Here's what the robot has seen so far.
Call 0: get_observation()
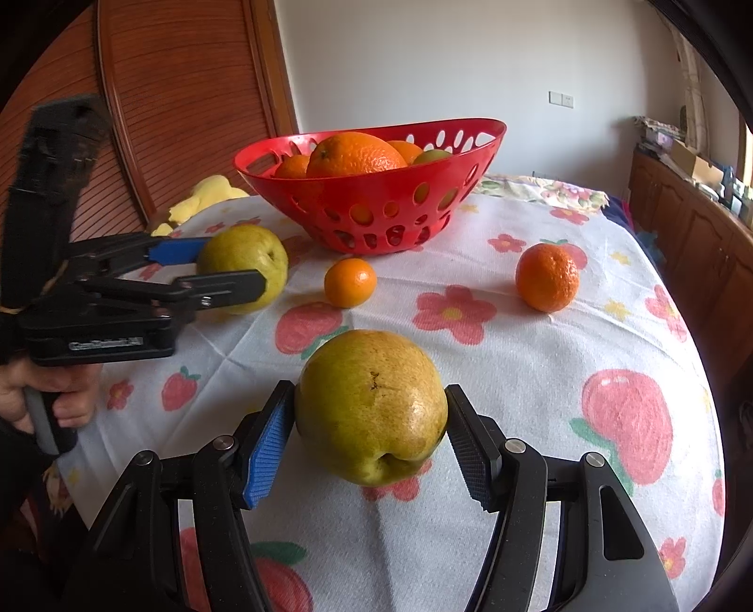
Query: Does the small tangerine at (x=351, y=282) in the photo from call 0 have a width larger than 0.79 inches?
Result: yes
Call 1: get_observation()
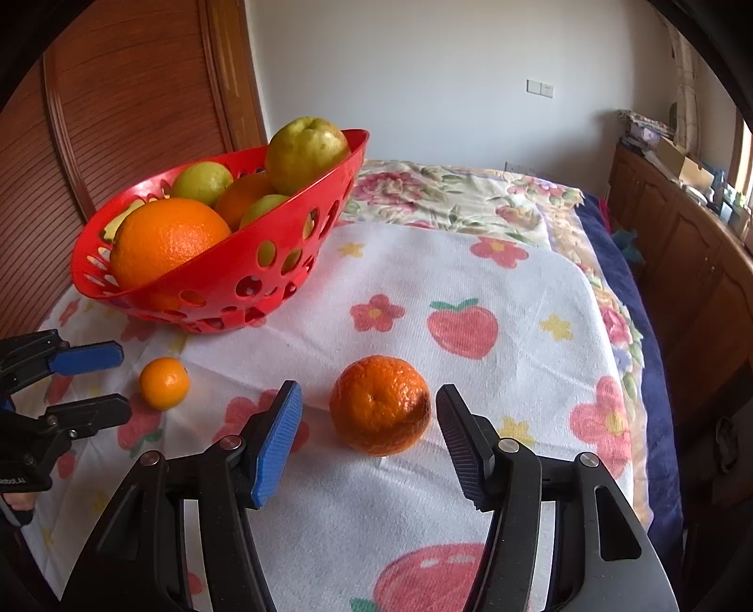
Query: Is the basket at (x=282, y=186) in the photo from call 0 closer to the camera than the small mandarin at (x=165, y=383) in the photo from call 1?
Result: no
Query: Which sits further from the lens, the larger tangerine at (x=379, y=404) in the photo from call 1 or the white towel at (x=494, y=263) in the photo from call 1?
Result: the white towel
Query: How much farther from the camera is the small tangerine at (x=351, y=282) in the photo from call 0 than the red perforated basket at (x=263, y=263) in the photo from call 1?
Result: 2.2 inches
